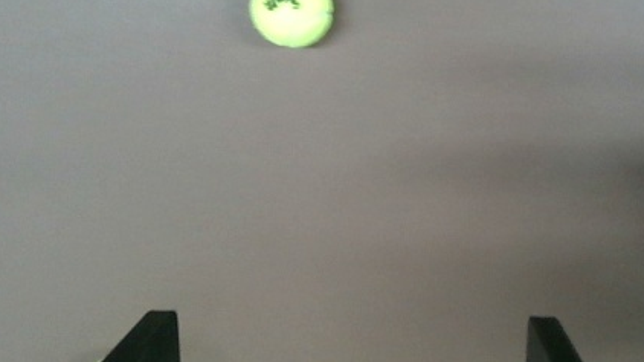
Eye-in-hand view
Tell me the horizontal and vertical moves to align the end effector with the yellow-green tennis ball at pixel 292,8.
Answer:
left by 7.2 cm / up by 13.0 cm
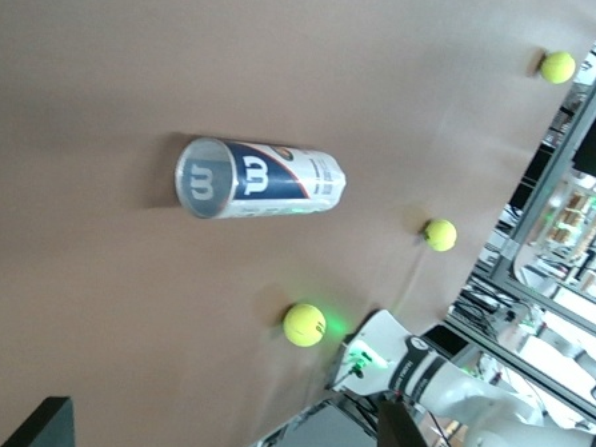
Tell me the horizontal and vertical moves to align the end effector with the can at pixel 226,179.
Answer:
left by 2.1 cm / up by 8.6 cm
